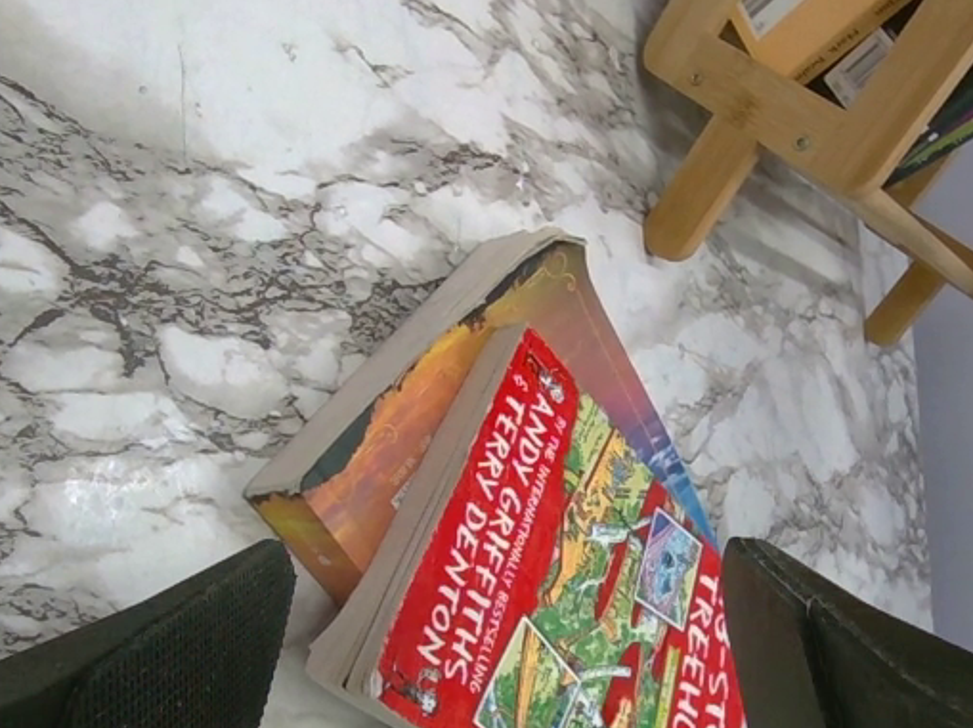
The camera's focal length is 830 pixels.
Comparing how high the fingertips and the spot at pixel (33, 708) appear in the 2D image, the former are higher.
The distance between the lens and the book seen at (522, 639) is 25.9 centimetres.
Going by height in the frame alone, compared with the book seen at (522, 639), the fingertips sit higher.
